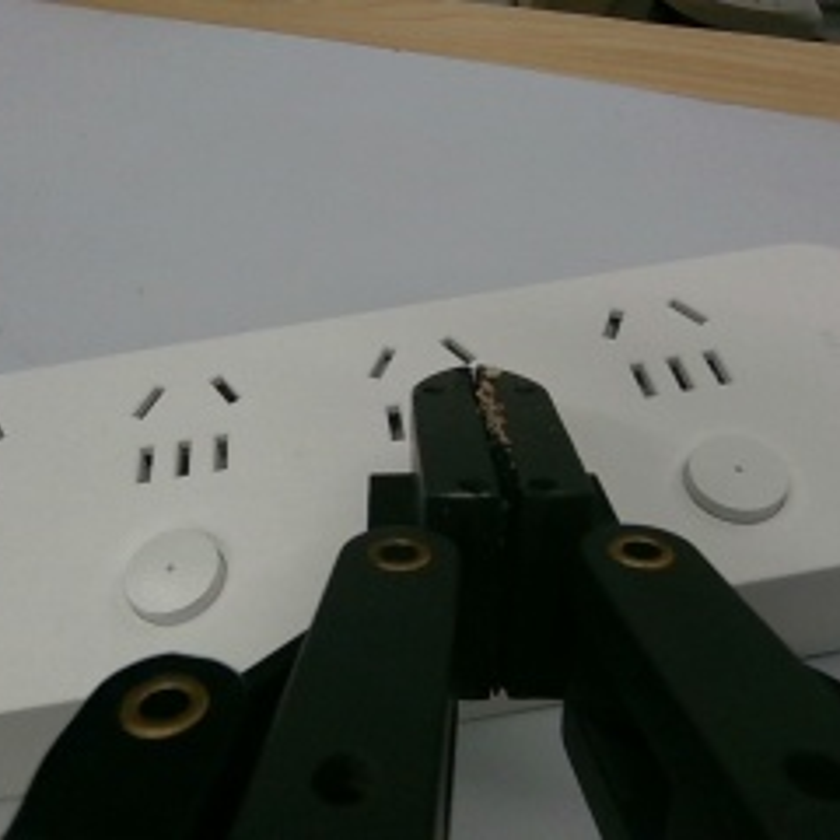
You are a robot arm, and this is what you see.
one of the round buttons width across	14 millimeters
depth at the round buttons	109 millimeters
